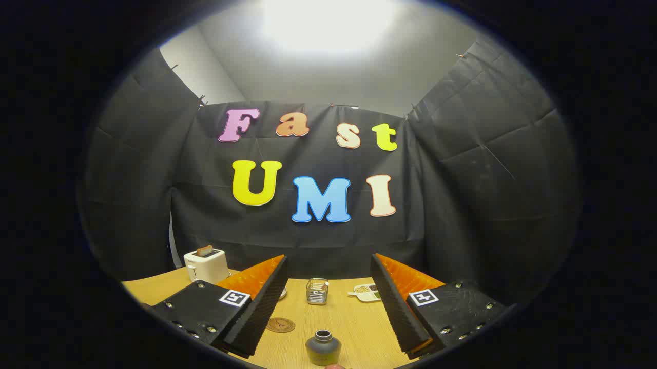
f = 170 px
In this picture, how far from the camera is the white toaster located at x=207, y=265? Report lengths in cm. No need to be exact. Maybe 48 centimeters.
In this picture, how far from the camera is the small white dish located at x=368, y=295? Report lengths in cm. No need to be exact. Maybe 52 centimeters.
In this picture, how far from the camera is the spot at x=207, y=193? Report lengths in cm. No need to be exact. Maybe 90 centimeters.
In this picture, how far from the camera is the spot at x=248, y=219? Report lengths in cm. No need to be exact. Maybe 89 centimeters.
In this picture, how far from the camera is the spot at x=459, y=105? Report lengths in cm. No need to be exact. Maybe 60 centimeters.
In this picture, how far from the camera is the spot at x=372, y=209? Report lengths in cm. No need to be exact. Maybe 93 centimeters.
